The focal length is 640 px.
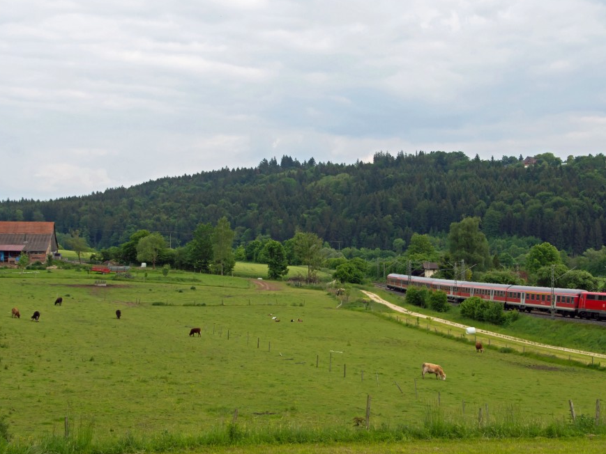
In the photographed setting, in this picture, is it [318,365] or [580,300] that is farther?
[580,300]

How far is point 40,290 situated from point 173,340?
36.7 metres

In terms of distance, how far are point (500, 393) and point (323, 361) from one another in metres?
11.7

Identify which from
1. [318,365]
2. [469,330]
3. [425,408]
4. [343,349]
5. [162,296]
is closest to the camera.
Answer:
[425,408]

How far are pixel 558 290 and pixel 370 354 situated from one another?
38.3 meters

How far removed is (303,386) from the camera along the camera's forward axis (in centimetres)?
3288

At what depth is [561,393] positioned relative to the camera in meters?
35.8

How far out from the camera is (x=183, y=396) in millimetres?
29000

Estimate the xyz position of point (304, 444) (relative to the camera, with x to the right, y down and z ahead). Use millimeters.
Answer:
(49, 6683, 19768)

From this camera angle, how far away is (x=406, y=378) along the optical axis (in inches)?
1490

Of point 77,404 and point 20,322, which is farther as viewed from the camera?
point 20,322

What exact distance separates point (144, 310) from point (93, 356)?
29.2 m

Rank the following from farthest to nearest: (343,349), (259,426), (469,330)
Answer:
(469,330), (343,349), (259,426)

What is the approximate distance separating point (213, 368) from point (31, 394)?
10.8 m

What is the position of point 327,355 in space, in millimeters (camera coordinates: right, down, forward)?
(1683, 8816, 44012)

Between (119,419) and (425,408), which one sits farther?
(425,408)

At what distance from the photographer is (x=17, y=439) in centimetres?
2063

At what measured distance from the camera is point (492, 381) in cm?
3875

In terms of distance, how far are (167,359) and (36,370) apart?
7.75 m

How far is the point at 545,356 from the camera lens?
168 feet

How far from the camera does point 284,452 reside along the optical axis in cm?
1867

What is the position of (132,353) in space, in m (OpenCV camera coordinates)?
(-10.48, 7.77, 39.76)

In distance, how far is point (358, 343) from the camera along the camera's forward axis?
2065 inches
